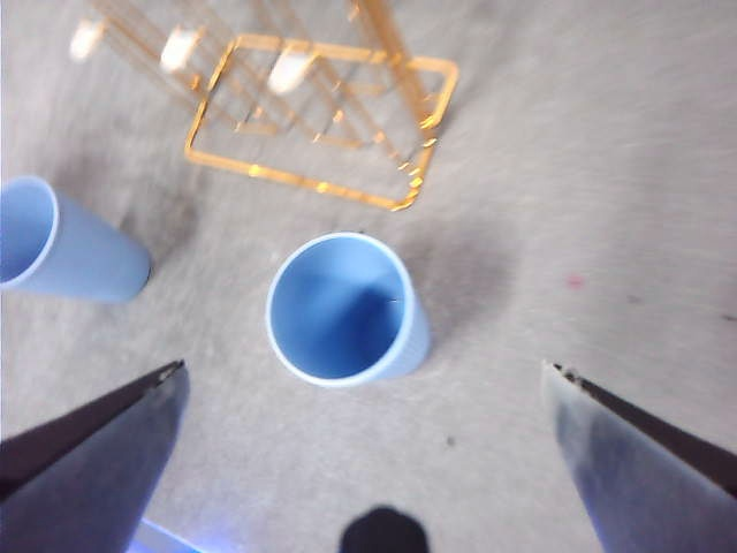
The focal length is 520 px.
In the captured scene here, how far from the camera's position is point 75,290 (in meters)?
0.391

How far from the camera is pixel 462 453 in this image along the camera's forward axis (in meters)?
0.087

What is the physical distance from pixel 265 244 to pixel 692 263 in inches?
11.96

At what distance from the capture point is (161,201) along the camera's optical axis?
468 millimetres

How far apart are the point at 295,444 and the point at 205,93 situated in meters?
0.465

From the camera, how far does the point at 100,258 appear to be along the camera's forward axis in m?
0.391

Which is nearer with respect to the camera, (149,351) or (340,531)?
(340,531)

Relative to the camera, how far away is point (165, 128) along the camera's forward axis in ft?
1.611

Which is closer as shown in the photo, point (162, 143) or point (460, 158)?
point (460, 158)

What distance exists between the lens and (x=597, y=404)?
9.1cm

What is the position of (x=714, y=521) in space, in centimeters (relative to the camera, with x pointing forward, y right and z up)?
(5.4, 3.5, -2.6)

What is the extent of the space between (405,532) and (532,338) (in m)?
0.148

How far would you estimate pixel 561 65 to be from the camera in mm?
388

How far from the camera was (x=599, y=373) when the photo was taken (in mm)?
323

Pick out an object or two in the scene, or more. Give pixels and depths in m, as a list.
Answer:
- cup (342, 310): 0.348 m

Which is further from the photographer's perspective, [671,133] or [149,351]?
[149,351]

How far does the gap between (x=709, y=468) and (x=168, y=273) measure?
43.6 centimetres

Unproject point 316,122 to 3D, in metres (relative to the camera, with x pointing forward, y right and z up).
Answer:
(0.440, -0.052, 0.129)
